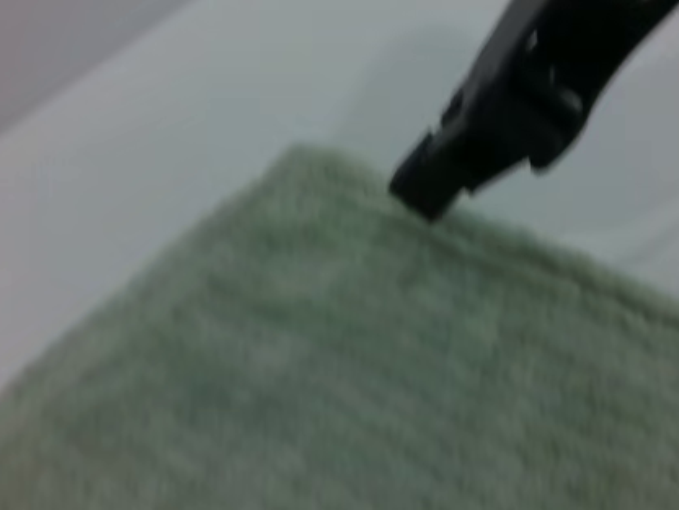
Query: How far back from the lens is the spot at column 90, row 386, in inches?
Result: Approximately 12.7 inches.
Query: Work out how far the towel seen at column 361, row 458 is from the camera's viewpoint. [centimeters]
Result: Approximately 29.0 centimeters.
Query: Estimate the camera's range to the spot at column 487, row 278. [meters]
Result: Approximately 0.332 meters.
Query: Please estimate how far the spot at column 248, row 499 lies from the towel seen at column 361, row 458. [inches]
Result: Approximately 1.4 inches.
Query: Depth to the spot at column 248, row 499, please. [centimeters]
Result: Approximately 28.5 centimeters.
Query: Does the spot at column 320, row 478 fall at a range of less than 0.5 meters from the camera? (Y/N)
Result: Y.
